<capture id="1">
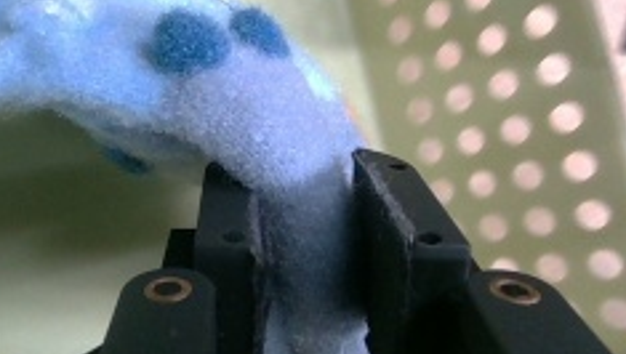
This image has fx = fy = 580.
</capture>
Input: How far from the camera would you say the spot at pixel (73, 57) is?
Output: 77 millimetres or so.
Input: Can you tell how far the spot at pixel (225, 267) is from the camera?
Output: It's roughly 66 millimetres from the lens.
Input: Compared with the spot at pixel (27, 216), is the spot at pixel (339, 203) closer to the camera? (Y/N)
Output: Y.
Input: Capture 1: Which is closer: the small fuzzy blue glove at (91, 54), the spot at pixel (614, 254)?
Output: Going with the small fuzzy blue glove at (91, 54).
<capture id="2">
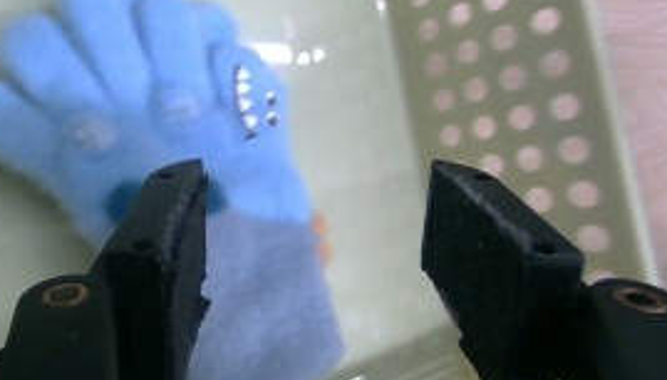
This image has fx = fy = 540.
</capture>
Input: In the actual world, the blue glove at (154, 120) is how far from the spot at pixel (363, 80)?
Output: Best guess: 108 millimetres.
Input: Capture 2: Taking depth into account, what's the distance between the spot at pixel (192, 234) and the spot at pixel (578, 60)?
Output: Close to 152 millimetres.
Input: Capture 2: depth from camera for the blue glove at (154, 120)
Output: Around 147 millimetres.
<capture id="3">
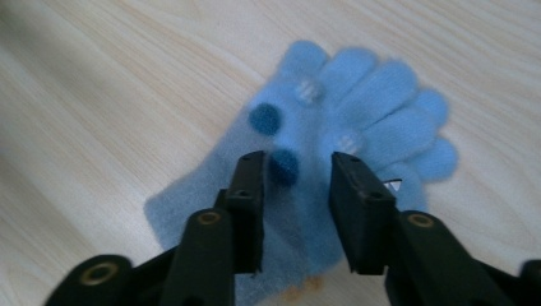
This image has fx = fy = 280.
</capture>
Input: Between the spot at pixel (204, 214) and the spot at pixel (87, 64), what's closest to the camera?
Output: The spot at pixel (204, 214) is nearer.
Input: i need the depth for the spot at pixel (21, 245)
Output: It's 146 millimetres away.
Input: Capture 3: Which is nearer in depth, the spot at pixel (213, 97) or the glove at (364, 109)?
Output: the glove at (364, 109)
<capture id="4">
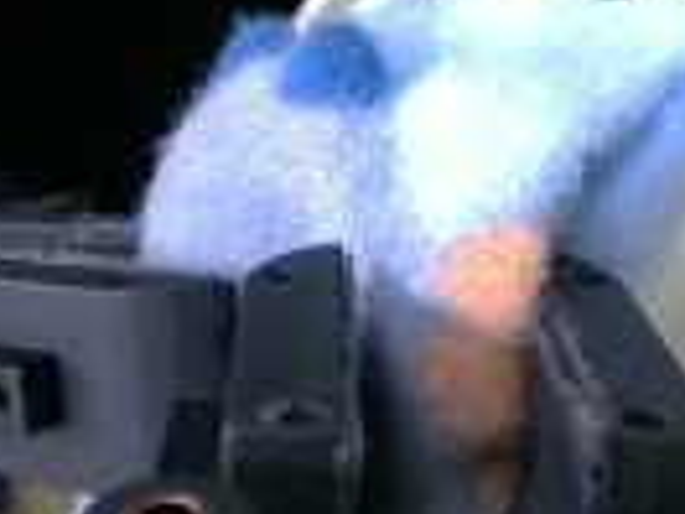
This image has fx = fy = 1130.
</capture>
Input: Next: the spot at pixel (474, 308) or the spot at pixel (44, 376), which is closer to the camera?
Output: It looks like the spot at pixel (474, 308) is nearer.
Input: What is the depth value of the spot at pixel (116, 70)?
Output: Its depth is about 793 millimetres.
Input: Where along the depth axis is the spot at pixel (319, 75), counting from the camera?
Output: That's 135 millimetres.
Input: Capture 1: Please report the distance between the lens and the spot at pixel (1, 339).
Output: Somewhere near 126 millimetres.
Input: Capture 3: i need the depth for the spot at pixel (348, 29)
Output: Approximately 147 millimetres.
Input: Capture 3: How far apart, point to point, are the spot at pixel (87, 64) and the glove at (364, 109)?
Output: 157 millimetres
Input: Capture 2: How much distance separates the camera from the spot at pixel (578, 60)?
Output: Roughly 187 millimetres.
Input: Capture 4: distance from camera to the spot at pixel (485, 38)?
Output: 116 millimetres.
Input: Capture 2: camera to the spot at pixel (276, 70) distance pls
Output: About 205 millimetres from the camera.
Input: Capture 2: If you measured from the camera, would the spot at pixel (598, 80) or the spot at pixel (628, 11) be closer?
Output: The spot at pixel (598, 80) is closest.
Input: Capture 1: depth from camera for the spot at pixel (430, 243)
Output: 69 millimetres, roughly.
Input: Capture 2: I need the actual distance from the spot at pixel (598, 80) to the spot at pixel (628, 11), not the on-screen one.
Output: About 255 millimetres apart.
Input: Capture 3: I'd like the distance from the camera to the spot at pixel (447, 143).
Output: Roughly 125 millimetres from the viewpoint.
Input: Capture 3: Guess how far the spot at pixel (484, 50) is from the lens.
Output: Close to 137 millimetres.
